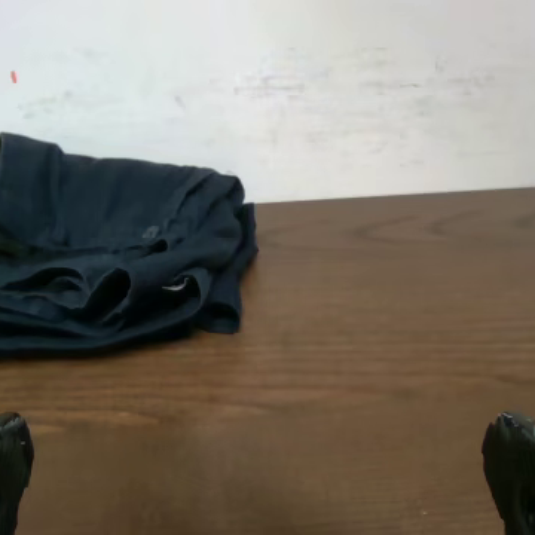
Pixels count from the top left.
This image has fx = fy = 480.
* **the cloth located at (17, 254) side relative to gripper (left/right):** left
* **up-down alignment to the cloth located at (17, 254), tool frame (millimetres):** 92 down
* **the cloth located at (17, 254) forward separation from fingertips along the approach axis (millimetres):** 289
